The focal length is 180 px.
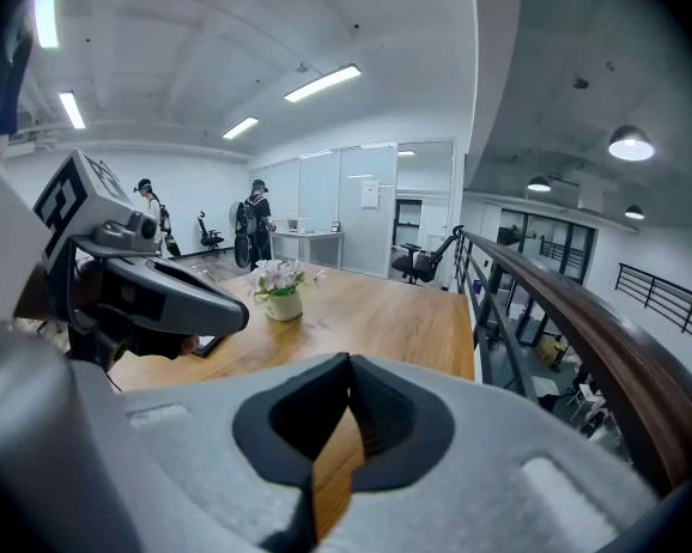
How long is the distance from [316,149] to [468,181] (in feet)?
11.415

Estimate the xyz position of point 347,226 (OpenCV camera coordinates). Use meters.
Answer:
(0.035, -0.957, 3.390)

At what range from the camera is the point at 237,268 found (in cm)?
341.8

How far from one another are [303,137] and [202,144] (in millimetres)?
2563

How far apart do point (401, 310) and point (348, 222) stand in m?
2.995

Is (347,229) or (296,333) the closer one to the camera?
(296,333)

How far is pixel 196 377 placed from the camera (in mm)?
292

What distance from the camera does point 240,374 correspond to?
326 millimetres

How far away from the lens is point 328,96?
2.492 m

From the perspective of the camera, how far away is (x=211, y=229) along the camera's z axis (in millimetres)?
4170

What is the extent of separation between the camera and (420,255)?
7.414ft

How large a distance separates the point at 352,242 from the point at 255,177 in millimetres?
3624

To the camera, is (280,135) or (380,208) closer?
(380,208)

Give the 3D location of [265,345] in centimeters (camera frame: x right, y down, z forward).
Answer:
(-20.1, 17.4, 42.0)

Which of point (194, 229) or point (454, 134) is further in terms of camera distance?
point (194, 229)

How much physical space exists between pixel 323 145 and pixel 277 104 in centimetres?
131.3

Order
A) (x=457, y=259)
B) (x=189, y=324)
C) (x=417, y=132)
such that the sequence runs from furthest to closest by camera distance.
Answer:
(x=457, y=259) > (x=417, y=132) > (x=189, y=324)

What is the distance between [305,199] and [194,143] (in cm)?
318.0

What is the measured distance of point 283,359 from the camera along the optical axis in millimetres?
382

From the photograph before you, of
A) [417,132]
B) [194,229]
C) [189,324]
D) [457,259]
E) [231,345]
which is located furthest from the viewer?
[194,229]

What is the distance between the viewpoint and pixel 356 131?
2.764 metres

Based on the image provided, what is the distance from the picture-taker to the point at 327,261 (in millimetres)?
3770

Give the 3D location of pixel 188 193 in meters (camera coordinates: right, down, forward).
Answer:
(-3.985, -2.036, 3.428)
